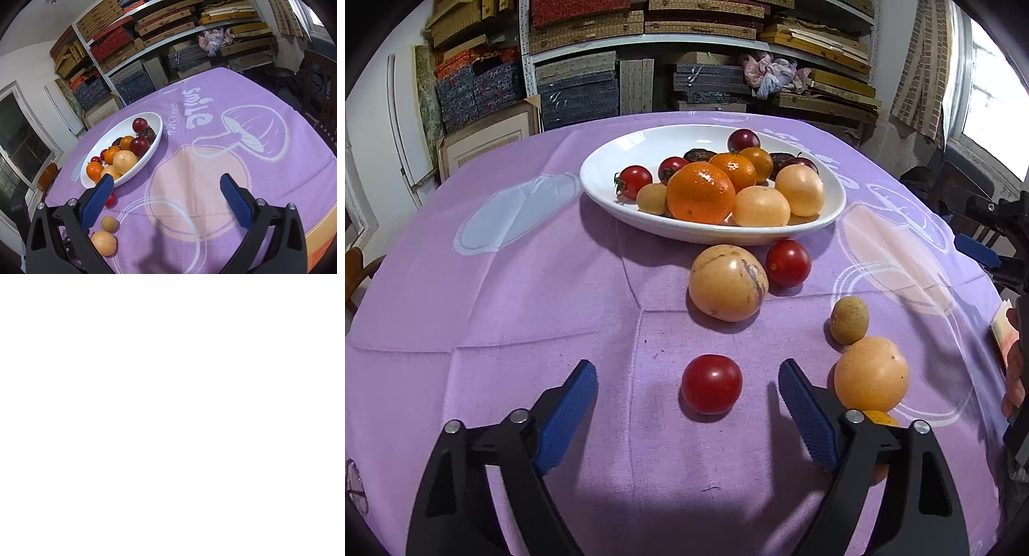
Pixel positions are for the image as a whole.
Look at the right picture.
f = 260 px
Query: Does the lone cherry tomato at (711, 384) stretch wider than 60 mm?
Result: no
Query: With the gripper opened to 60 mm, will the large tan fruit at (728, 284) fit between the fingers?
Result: yes
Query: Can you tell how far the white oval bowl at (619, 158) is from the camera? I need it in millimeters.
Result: 256
